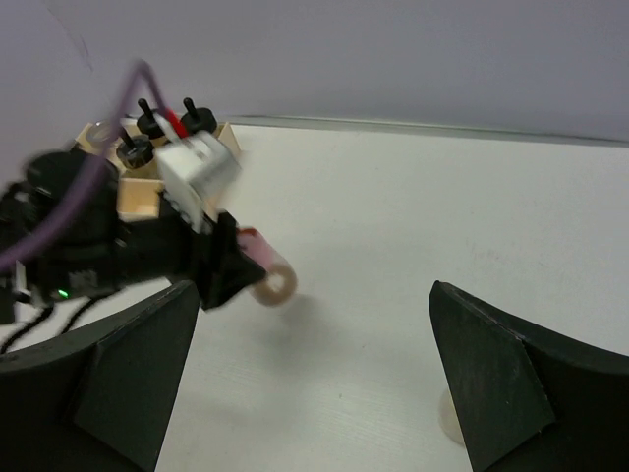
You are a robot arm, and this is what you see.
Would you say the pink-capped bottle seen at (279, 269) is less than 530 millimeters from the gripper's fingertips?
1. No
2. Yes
2. Yes
